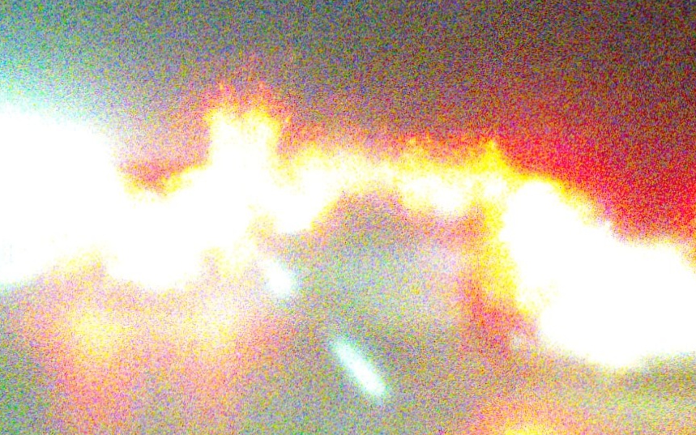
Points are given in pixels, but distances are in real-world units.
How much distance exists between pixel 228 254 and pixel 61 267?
1761 mm

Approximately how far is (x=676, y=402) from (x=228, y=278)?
11.7 meters

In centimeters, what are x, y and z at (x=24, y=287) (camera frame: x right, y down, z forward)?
(-339, 74, 2900)

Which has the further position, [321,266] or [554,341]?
[321,266]

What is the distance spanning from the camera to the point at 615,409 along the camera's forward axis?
18104 mm

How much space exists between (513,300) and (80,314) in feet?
37.5

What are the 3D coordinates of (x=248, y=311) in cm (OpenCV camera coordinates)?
(-105, 98, 2916)

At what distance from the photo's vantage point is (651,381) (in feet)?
59.8

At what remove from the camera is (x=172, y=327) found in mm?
29070

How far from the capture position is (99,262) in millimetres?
29090

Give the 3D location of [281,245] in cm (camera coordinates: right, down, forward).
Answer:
(-70, 30, 2929)

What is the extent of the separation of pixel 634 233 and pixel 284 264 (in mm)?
11498

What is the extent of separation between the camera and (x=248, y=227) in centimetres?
2914

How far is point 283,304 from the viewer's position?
29119mm

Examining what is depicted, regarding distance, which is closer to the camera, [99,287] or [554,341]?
[554,341]

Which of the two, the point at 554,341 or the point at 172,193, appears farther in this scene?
the point at 172,193

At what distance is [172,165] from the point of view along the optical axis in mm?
28959

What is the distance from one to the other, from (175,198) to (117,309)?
131 cm

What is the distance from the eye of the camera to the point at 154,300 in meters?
29.0

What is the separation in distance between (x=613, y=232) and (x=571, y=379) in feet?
3.28

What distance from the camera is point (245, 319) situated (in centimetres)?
2920
